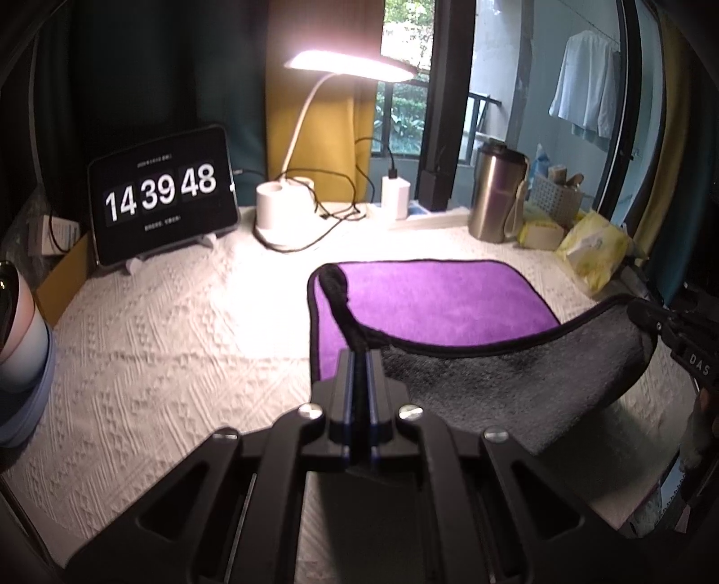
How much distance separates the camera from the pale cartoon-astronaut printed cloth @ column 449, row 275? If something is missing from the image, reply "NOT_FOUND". NOT_FOUND
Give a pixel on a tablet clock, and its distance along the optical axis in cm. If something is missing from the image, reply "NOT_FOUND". column 162, row 193, 32.5 centimeters
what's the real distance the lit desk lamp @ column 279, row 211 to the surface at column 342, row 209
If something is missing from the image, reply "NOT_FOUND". Roughly 13.2 centimeters.
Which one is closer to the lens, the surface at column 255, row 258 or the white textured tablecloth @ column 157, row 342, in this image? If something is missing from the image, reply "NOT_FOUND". The white textured tablecloth @ column 157, row 342.
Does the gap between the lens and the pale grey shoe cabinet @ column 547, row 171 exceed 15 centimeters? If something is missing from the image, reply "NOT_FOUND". NOT_FOUND
